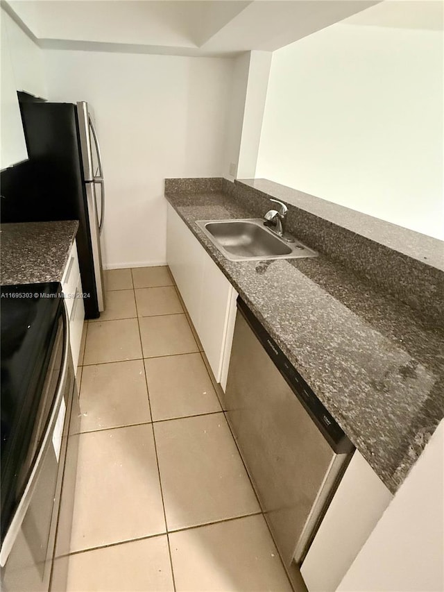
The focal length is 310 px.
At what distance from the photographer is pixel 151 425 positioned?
1667 millimetres

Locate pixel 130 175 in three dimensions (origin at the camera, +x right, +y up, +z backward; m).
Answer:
(-0.82, 1.08, -2.82)

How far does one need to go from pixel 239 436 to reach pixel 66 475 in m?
0.78

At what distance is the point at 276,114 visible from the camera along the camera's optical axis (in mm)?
2758

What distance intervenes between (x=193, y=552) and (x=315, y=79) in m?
3.31

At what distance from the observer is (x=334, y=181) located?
313 centimetres

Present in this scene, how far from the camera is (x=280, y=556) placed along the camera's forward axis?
3.94 ft

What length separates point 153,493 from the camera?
1.38m

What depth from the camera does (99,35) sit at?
209cm

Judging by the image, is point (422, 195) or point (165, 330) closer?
point (165, 330)

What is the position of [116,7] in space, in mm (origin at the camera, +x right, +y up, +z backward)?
(-713, 1944, -2117)

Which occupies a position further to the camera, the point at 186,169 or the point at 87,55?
the point at 186,169

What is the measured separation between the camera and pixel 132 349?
217 centimetres

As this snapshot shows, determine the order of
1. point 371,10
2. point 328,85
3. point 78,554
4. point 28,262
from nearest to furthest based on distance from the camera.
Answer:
point 78,554
point 28,262
point 371,10
point 328,85

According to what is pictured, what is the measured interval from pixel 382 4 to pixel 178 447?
307cm

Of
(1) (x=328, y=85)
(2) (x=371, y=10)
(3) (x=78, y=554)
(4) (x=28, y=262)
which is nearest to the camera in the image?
(3) (x=78, y=554)

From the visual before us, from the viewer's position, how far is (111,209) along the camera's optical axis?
2906 mm

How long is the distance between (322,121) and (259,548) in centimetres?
314

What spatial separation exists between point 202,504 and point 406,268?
1.30 m

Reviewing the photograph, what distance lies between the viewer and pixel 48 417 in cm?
80

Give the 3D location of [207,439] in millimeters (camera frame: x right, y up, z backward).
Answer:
(-77, -739, -1616)

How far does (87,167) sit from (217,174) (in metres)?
1.36

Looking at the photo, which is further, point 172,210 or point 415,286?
point 172,210
